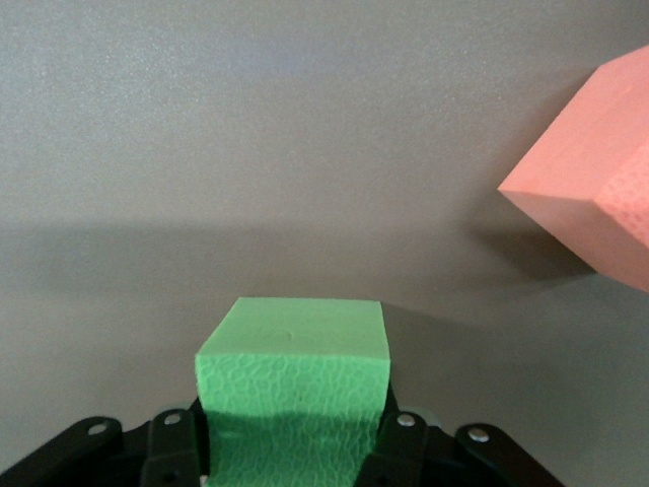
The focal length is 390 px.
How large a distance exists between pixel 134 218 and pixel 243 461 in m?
0.103

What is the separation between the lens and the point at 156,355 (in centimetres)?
17.3

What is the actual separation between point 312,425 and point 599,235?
0.103 meters

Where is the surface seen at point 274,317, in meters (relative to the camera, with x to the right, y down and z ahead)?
(-0.019, 0.025, 0.140)

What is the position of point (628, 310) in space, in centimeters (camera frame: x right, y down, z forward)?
(12.8, 2.7, 16.6)

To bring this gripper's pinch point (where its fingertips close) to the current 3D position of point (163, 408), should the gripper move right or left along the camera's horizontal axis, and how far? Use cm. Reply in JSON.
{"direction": "left", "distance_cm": 6.4}

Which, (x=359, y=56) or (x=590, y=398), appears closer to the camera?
(x=359, y=56)

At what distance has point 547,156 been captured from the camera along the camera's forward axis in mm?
136

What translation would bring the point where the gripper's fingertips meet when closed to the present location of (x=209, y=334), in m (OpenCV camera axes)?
(-0.041, -0.025, 0.006)

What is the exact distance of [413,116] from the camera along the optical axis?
0.150m

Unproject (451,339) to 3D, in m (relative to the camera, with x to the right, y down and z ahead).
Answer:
(0.053, 0.039, 0.168)

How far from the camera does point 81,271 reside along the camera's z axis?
165 mm

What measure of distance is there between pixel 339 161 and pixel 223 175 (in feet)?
0.151

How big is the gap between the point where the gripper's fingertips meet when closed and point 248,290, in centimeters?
5.0

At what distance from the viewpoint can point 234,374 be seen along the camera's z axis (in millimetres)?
110

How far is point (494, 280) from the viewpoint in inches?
6.42

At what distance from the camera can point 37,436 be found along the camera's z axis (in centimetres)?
18.2

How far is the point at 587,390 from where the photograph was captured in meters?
0.173

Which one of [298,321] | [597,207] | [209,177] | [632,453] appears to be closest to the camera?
[597,207]

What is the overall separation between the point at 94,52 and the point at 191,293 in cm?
10.0

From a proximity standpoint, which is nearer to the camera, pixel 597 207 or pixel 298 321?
pixel 597 207

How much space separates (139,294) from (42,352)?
54 millimetres

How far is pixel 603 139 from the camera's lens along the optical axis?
11.1 centimetres

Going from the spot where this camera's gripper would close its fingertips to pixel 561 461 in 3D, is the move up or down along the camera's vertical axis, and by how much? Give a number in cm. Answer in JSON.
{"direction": "down", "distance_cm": 3.6}

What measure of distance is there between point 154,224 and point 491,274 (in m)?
0.140

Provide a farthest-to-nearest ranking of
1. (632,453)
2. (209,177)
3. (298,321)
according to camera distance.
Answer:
(632,453), (209,177), (298,321)

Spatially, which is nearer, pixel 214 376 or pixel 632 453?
pixel 214 376
